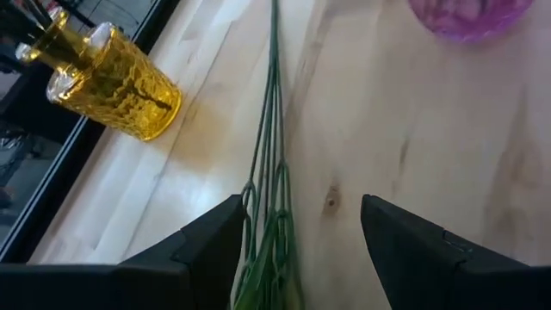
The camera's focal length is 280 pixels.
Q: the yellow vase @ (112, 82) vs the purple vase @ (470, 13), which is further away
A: the yellow vase
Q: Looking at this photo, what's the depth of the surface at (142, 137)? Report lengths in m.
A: 0.241m
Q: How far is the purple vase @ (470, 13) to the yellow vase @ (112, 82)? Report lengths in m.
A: 0.223m
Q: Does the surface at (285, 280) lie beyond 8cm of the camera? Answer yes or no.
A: yes
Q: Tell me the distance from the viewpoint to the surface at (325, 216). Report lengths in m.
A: 0.137m
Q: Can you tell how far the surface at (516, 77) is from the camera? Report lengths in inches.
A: 4.8in
